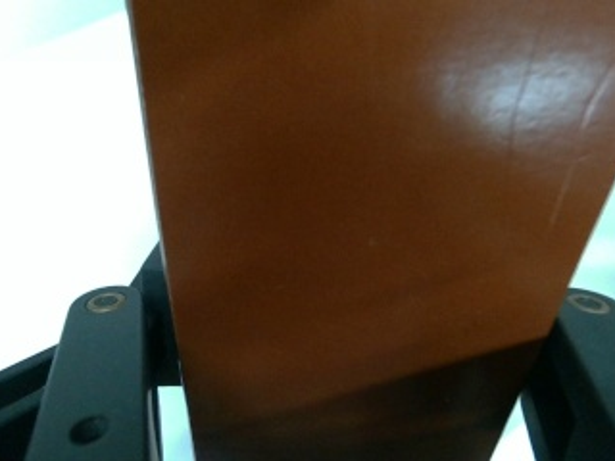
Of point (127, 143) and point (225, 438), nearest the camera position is point (225, 438).
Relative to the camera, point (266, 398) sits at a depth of three inches.
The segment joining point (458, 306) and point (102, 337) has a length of two inches.
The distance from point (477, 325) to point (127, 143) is five inches.
